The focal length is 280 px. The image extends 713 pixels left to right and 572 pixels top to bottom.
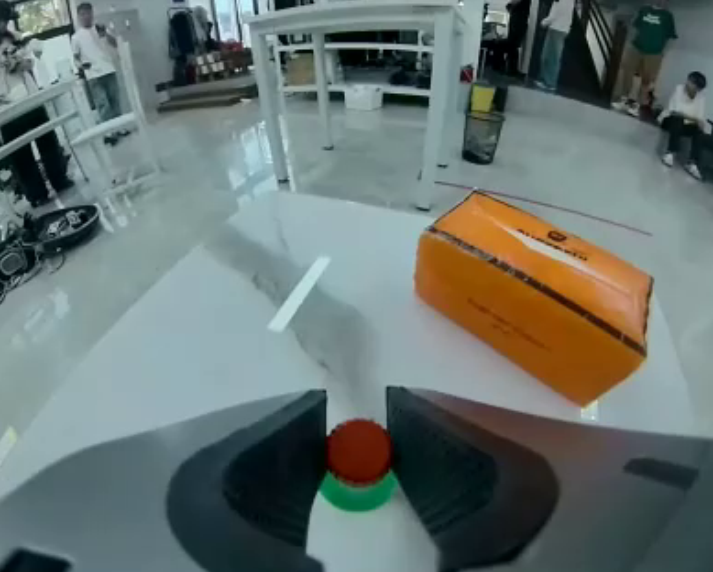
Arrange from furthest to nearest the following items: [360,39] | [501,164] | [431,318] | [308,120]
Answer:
[360,39] > [308,120] > [501,164] > [431,318]

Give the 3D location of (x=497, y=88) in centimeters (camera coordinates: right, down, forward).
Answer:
(152.5, -205.6, 231.7)

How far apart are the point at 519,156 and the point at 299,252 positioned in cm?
186.9

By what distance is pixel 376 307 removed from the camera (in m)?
0.227

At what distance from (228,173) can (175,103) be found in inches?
132.39

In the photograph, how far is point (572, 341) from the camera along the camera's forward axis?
0.140 m

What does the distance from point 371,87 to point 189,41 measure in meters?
3.993

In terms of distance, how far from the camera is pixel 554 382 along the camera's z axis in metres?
0.164

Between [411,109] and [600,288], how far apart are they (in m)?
2.886

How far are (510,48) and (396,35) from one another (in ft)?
6.032

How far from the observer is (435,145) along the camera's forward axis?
896 mm

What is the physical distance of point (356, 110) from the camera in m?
2.310

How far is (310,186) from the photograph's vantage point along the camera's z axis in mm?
1258

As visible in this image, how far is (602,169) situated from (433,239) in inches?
89.71

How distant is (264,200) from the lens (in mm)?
342

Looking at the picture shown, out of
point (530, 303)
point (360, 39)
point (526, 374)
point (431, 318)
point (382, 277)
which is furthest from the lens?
point (360, 39)

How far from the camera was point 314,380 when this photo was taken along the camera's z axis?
18.6 centimetres

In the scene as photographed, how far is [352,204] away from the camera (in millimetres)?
330

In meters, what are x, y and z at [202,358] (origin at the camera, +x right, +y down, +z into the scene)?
(-0.117, 0.058, 0.195)

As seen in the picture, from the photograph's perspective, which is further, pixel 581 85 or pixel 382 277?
pixel 581 85

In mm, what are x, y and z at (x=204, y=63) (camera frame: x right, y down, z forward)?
(-2572, -3678, 3390)

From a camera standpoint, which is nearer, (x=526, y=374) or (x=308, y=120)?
(x=526, y=374)

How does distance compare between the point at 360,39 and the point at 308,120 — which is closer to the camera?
the point at 308,120
